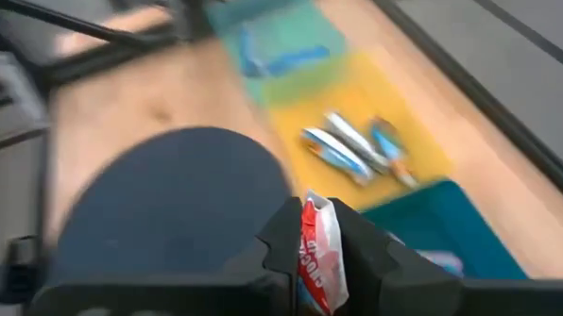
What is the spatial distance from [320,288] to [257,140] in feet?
1.485

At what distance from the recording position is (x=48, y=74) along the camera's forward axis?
669 millimetres

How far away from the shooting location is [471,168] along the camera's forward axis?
442 mm

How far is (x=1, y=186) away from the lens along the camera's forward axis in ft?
1.781

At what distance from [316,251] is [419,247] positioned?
36.8cm

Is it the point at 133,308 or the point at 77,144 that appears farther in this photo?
the point at 77,144

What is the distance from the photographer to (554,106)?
56.16 inches

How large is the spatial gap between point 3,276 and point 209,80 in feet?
1.445

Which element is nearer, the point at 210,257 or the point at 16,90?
the point at 210,257

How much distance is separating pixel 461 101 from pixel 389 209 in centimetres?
25.6

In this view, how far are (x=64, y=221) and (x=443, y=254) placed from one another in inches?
22.30

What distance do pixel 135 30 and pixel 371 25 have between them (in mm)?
526

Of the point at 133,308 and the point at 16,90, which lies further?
the point at 16,90

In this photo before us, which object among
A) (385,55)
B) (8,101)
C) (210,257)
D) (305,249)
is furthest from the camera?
(8,101)

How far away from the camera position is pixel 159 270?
16.77 inches

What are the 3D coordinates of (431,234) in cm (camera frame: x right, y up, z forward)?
(19.7, -10.1, 39.9)

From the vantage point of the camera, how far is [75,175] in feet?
1.773

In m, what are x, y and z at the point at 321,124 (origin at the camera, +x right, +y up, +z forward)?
(0.068, 0.056, 0.518)

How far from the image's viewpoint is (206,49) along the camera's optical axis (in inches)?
26.26

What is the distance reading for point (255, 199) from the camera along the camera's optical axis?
463 mm

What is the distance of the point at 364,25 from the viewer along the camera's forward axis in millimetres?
634

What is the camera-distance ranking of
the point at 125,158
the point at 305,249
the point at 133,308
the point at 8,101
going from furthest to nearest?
the point at 8,101
the point at 125,158
the point at 305,249
the point at 133,308

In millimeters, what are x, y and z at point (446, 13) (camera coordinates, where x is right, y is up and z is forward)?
(1005, 881, 1852)
